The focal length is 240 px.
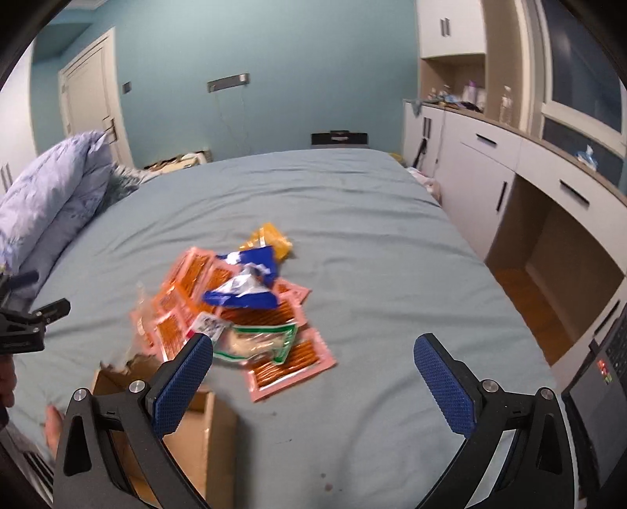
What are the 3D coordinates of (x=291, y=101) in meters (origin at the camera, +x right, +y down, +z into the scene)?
(-0.171, -1.330, 1.620)

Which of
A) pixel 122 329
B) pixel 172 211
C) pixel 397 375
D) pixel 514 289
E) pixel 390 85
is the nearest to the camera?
pixel 397 375

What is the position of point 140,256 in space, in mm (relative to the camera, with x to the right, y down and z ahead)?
(-393, -25, 453)

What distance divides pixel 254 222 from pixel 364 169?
1.478 feet

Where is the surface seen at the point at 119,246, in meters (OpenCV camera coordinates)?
(-0.520, -0.056, 0.497)

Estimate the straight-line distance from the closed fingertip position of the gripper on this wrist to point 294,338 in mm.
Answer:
174

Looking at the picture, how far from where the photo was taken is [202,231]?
0.51 meters

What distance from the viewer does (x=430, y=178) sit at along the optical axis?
1.39 meters

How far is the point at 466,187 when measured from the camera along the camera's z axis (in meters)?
1.04

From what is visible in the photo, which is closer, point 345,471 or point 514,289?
point 345,471

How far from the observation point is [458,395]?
65 mm

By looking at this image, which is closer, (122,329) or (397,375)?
(397,375)

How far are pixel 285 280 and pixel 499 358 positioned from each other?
1.125ft

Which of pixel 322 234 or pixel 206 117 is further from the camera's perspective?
pixel 206 117

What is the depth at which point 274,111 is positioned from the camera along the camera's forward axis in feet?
5.47

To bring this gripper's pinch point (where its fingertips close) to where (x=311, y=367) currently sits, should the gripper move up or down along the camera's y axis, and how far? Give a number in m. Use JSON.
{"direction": "down", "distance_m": 0.080}

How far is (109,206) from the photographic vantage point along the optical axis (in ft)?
2.58

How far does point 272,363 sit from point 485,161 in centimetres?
121.2

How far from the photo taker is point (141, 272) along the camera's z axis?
0.41 metres

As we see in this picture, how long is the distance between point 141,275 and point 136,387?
44.7cm

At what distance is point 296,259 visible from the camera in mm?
416

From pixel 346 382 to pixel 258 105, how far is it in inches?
81.36

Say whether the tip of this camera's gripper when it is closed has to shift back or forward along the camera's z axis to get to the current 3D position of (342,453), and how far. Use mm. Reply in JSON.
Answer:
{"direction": "forward", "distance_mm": 60}

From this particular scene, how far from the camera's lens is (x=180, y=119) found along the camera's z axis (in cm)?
163.9

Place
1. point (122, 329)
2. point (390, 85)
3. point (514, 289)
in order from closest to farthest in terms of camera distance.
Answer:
point (122, 329)
point (514, 289)
point (390, 85)

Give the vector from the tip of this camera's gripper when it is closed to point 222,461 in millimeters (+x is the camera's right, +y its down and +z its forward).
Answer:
(-81, 134, 22)

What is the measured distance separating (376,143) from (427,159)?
22.29 inches
